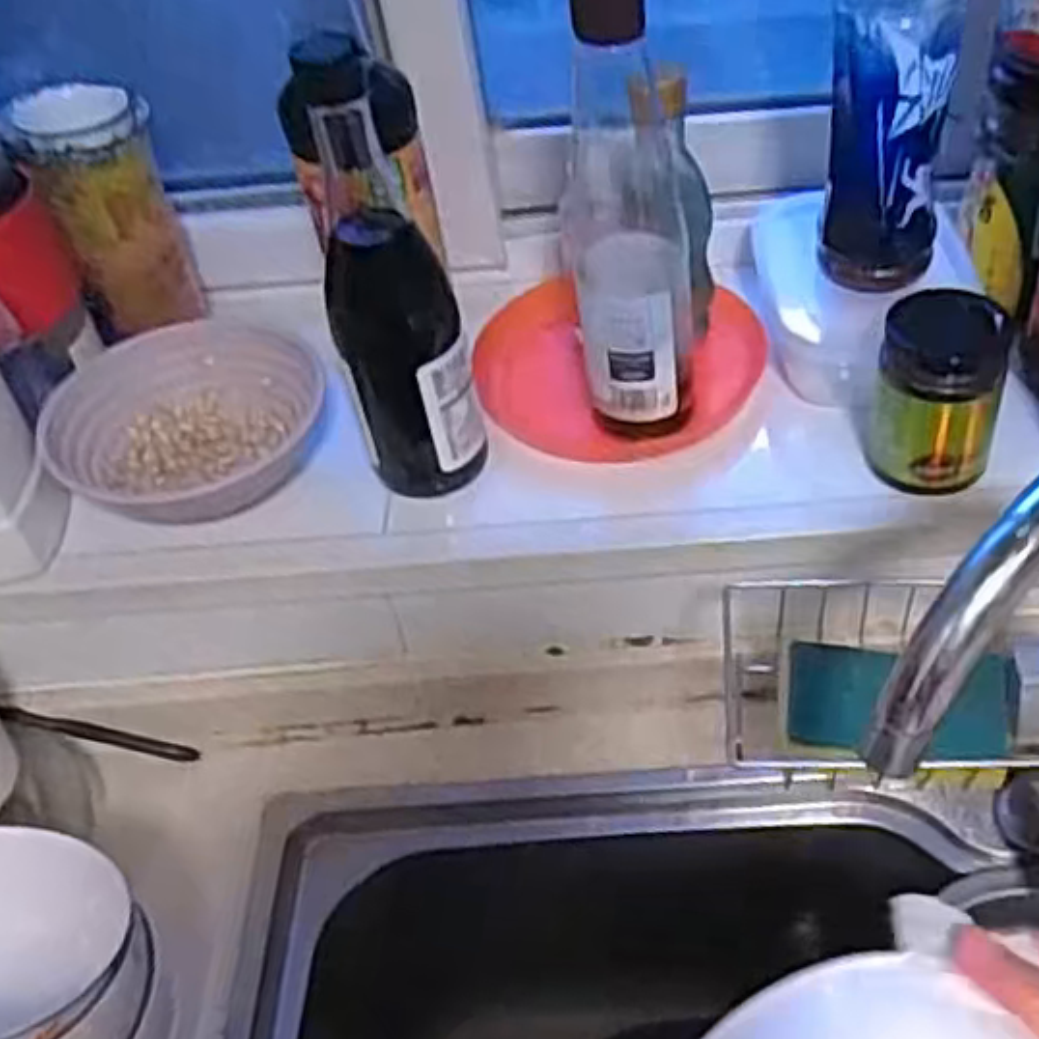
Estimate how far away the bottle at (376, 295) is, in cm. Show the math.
Edge pixels: (305, 39), (452, 492)
True size ≈ 24.7 cm
Size in the image = √((452 − 305)² + (492 − 39)²) = 476 px
Focal length ≈ 1200 px
Distance from the camera = focal length × true size / size in the image = 1200 × 24.7 / 476 = 62.3 cm
